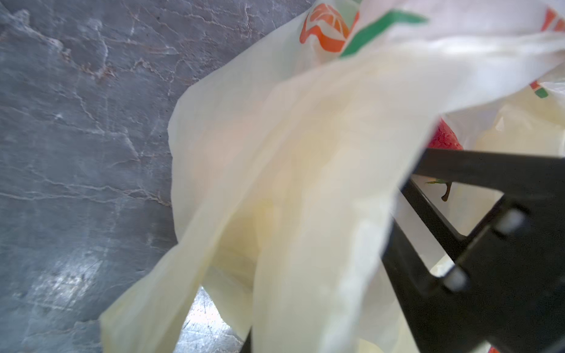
The 3D distance between pixel <114, 199> and pixel <52, 194> comes to 2 cm.
The 3D distance between pixel <162, 7> and pixel <196, 342> comes to 19 cm.
The 3D distance between pixel <122, 76> and pixel <51, 50> comes to 3 cm.
